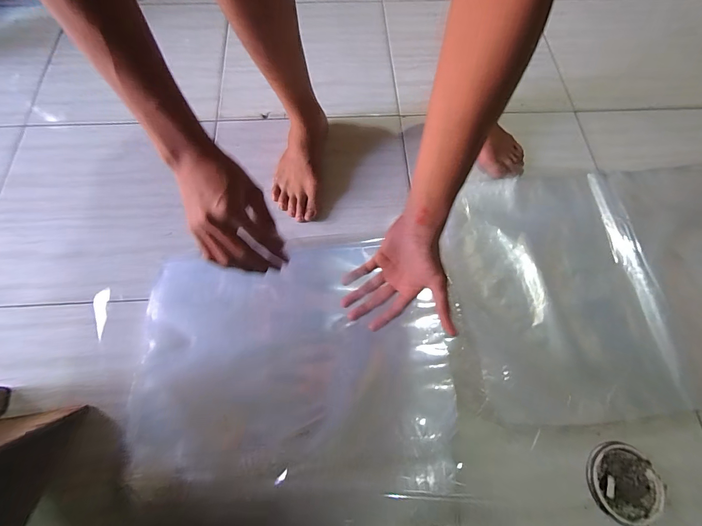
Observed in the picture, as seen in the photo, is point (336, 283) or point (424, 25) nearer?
point (336, 283)

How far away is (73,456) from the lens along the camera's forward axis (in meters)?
0.499

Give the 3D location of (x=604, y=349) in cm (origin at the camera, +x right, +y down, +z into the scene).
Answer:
(41.1, 14.1, 55.9)

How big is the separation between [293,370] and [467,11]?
48.3 cm

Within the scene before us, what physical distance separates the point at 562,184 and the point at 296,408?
65.2cm

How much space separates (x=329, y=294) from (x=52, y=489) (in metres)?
0.463

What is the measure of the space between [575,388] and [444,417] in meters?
0.216

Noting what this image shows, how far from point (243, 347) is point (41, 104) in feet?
2.393

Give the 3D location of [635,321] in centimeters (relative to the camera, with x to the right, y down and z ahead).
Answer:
(48.1, 9.9, 58.4)

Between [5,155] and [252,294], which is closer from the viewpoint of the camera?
[252,294]

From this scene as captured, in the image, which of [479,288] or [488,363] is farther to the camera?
[479,288]

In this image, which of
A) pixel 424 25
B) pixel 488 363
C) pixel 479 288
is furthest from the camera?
pixel 424 25

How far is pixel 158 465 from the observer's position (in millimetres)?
458

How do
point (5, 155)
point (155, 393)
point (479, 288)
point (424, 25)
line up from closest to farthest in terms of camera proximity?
point (155, 393)
point (479, 288)
point (5, 155)
point (424, 25)

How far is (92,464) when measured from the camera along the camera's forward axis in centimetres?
51.3

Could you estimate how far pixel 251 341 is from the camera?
54.3cm

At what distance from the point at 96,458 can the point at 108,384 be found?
11.9 centimetres

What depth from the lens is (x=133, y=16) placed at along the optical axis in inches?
12.15

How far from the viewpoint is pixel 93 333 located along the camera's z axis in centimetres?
56.0

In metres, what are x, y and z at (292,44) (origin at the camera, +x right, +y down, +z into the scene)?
(-0.085, -0.316, 0.498)

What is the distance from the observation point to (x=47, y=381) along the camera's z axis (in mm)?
528

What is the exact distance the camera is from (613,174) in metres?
0.697

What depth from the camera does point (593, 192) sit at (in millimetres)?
690
